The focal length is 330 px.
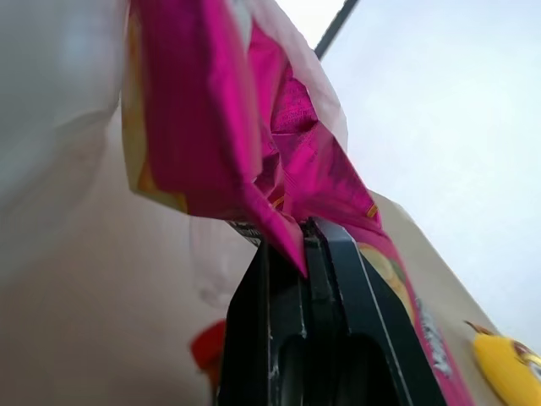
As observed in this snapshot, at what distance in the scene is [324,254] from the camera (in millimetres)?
69

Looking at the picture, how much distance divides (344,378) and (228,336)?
21 millimetres

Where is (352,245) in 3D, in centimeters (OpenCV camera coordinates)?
(1.8, 0.9, 7.0)

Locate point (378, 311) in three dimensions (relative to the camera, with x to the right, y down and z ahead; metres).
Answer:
(0.020, 0.019, 0.059)

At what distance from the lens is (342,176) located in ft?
0.409

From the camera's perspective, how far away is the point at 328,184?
0.123 metres

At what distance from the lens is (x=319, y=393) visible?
0.059m

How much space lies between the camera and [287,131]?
11.3cm

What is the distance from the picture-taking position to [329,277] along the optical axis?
0.064 meters

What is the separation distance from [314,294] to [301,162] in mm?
64

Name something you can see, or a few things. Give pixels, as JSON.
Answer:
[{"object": "shiny magenta snack packet", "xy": [254, 144]}]

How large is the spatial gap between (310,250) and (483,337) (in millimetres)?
458

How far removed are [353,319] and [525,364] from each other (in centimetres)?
42.0

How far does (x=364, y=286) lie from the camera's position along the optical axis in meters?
0.062

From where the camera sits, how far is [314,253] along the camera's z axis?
0.226ft
